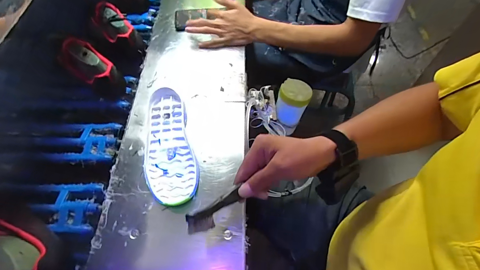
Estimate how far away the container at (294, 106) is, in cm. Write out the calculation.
Endpoints: (311, 87), (286, 134)
Actual size ≈ 12.9 cm
Size in the image = sqrt((311 - 286)^2 + (134 - 87)^2) = 53 px
Focal length ≈ 270 px
Depth = focal length * actual size / size in the image = 270 * 12.9 / 53 = 65.7 cm
